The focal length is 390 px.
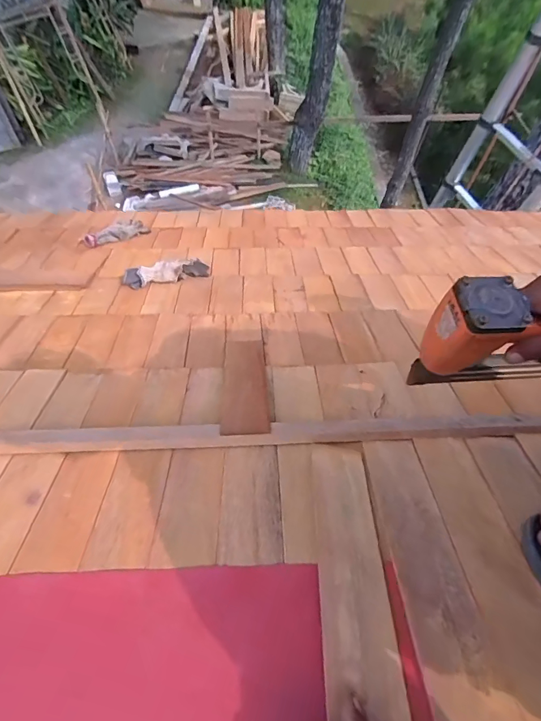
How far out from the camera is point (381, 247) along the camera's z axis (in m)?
1.251

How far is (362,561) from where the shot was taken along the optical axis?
0.457 m

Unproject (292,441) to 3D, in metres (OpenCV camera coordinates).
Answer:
(0.034, 0.125, 0.609)

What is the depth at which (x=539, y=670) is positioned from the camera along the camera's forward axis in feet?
1.241

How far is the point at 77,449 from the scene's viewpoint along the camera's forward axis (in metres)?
0.593

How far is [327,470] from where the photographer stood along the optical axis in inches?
22.18

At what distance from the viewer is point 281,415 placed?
0.656 m

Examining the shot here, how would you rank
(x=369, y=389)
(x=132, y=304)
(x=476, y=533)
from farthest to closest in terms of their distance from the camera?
(x=132, y=304)
(x=369, y=389)
(x=476, y=533)

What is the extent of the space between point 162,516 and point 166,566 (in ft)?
0.214

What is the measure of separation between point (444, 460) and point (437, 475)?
3.1 cm

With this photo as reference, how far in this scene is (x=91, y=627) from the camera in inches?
16.35

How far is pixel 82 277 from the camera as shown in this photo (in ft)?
3.422

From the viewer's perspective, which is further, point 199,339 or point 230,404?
point 199,339

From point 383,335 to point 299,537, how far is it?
497 mm

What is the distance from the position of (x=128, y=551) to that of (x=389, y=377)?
51.4cm

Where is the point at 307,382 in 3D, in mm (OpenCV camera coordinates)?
(69, 41, 736)

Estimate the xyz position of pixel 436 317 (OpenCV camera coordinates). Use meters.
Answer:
(0.162, -0.042, 0.384)

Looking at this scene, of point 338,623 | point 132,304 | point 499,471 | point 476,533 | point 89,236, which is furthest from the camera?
point 89,236

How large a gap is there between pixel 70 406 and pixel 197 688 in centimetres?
46.9

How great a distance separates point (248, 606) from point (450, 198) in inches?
75.90

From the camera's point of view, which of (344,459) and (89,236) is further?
(89,236)

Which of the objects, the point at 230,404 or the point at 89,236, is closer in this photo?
the point at 230,404

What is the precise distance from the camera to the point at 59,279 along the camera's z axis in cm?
102.3
